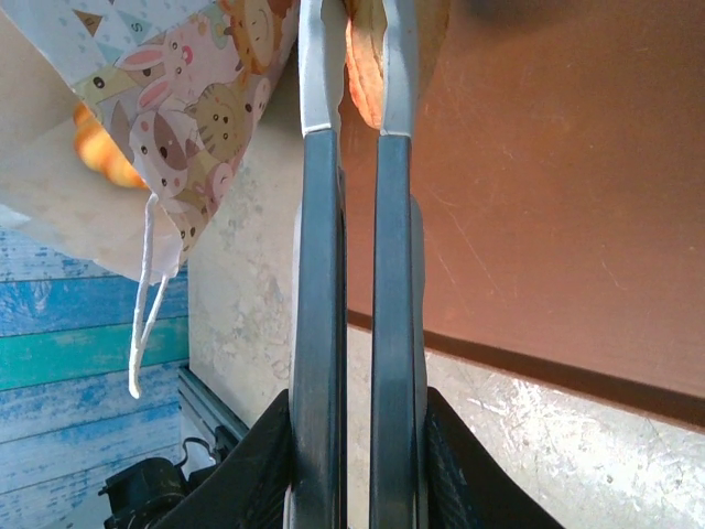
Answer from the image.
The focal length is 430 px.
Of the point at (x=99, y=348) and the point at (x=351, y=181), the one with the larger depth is the point at (x=99, y=348).
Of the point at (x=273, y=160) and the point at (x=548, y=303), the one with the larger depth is the point at (x=273, y=160).
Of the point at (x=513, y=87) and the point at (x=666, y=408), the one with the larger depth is the point at (x=513, y=87).
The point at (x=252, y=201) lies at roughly 49.2 cm from the camera.
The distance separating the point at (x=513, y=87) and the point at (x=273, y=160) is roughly 28.1 cm.
